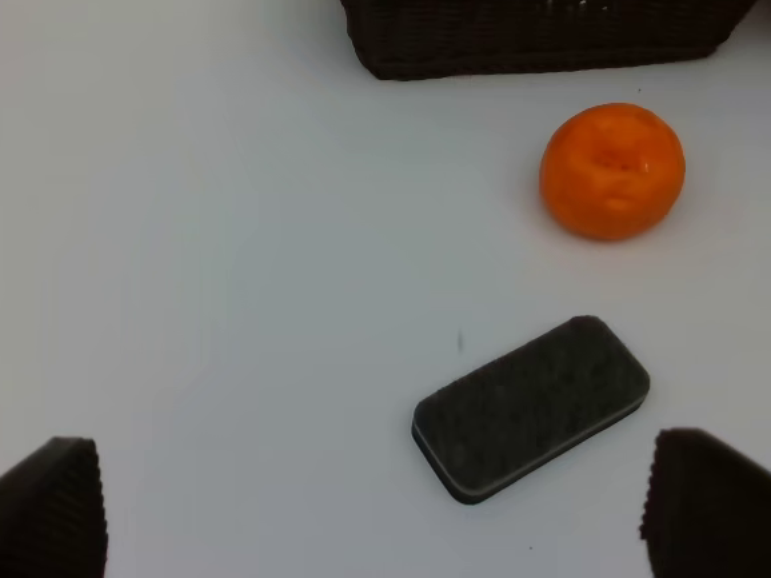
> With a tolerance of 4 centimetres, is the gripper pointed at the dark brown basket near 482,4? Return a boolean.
false
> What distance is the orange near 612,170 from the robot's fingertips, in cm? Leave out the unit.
33.4
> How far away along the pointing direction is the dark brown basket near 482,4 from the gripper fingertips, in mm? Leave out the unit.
384
